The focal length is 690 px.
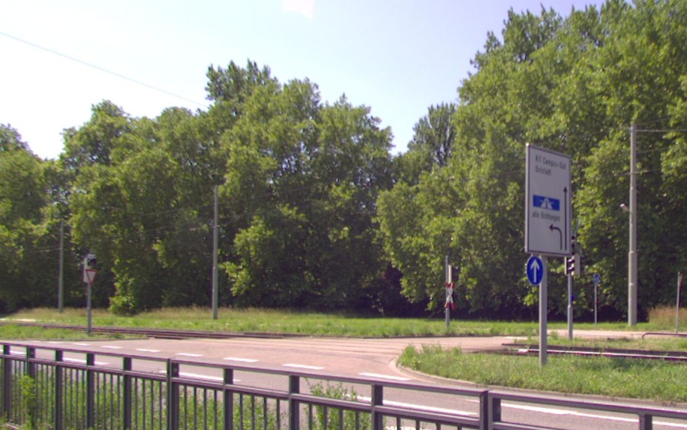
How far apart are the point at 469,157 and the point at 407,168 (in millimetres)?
17778

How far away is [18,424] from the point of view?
7.26m

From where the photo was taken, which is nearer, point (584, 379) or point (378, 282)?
point (584, 379)

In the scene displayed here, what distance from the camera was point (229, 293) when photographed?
6670 centimetres

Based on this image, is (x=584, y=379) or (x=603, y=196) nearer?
(x=584, y=379)

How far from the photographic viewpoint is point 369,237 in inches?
2495

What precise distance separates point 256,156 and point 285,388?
182 feet

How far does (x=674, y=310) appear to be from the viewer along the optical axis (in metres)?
32.5

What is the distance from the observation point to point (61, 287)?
75120mm

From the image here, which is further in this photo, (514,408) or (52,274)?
(52,274)

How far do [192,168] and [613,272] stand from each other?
169 feet

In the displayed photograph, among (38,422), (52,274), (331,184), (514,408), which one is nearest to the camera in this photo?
(38,422)

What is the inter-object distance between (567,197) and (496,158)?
3454 centimetres

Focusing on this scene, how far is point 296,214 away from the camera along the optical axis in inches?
2598

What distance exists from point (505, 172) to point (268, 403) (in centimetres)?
3902

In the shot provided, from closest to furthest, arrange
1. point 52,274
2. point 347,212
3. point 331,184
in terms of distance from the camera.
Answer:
point 347,212 < point 331,184 < point 52,274

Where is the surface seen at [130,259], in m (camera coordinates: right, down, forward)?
(-20.52, 4.45, 70.80)

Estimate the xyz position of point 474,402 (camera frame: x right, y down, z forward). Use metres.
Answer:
(2.16, 3.01, 11.02)

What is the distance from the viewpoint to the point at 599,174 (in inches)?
1621

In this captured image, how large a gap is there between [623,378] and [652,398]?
2.91ft

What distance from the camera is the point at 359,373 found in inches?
632

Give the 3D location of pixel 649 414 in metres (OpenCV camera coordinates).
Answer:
(4.58, 2.89, 9.61)

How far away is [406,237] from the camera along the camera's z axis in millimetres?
56913
